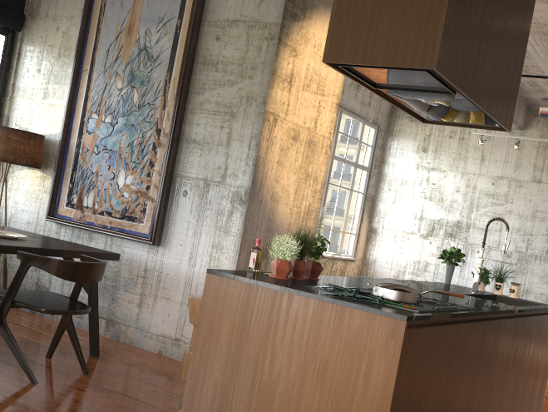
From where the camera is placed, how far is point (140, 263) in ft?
26.1

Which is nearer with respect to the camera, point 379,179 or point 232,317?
point 232,317

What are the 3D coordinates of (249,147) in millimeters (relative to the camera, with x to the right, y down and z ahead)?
(-246, -578, 7383)

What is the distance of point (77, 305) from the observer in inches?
249

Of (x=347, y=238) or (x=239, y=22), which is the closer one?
(x=239, y=22)

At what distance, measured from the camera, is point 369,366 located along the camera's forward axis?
3672 millimetres

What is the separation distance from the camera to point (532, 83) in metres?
14.9

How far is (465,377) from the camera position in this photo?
15.3 feet

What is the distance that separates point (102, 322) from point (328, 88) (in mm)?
3602

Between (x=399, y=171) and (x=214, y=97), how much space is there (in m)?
11.5

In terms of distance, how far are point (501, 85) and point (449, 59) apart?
1.02m

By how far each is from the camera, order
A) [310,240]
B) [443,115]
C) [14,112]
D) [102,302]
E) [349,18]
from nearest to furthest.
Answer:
[349,18]
[310,240]
[443,115]
[102,302]
[14,112]

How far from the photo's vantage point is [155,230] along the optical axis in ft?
25.4

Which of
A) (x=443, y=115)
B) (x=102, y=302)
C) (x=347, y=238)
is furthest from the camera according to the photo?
(x=347, y=238)

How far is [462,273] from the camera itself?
57.0 ft

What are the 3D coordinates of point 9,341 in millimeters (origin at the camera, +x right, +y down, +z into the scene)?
(-2087, 1073, 5886)

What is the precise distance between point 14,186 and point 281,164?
3.50 m

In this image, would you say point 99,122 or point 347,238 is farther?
point 347,238

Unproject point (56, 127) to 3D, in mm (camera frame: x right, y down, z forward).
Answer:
(-2557, -915, 8826)

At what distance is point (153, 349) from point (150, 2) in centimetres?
373

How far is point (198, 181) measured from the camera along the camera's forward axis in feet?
25.1

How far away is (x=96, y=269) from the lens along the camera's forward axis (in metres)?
6.11

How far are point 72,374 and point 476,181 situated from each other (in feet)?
42.9
